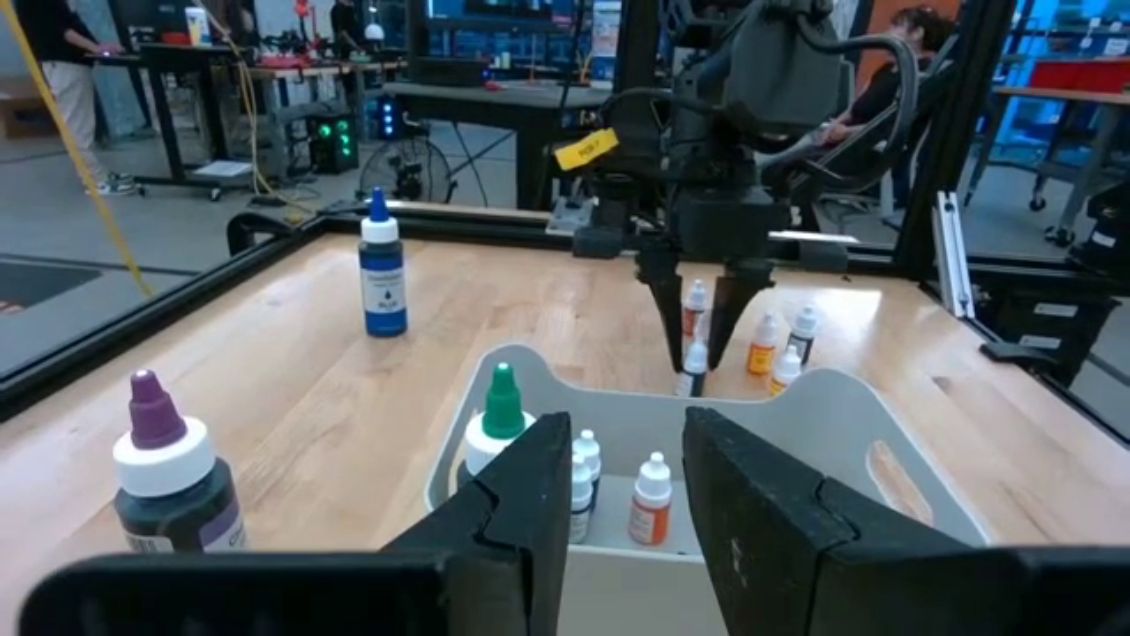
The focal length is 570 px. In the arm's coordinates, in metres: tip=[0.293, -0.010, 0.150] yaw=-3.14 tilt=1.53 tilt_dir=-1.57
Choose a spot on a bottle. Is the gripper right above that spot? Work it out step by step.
Bottle: at (173, 500)
Going straight down, the gripper lands: below the image
Gap right in the image ≈ -0.134 m
Gap up in the image ≈ 0.053 m
Image right, in the arm's axes = (cos(yaw), sin(yaw)) = (cos(-3.14), sin(-3.14)) = (-1.000, -0.002)
Image up, in the arm's axes = (-sin(yaw), cos(yaw)) = (0.002, -1.000)
Move = gap right * image right + gap up * image up = -0.134 * (-1.000, -0.002) + 0.053 * (0.002, -1.000) = (0.134, -0.053) m
New position = tip + move = (0.293, -0.010) + (0.134, -0.053) = (0.427, -0.063) m
Distance to move = sqrt(0.134^2 + (-0.053)^2) = 0.144 m
Lined up (within 0.02 m)? 0.144 >= 0.02, so no
